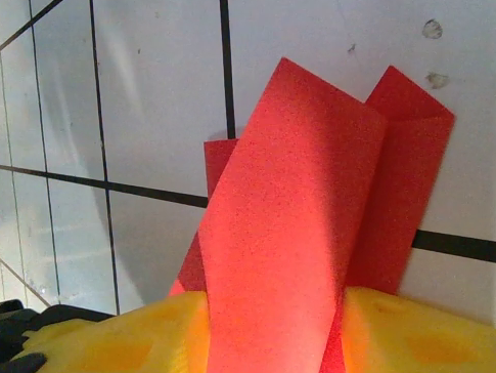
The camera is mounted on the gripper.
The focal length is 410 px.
Q1. From the wrist camera's point of view, how high or low is the red paper at pixel (279, 228) relative to the gripper's aim? Report lengths in meters.
A1. Around 0.020 metres up, I think.

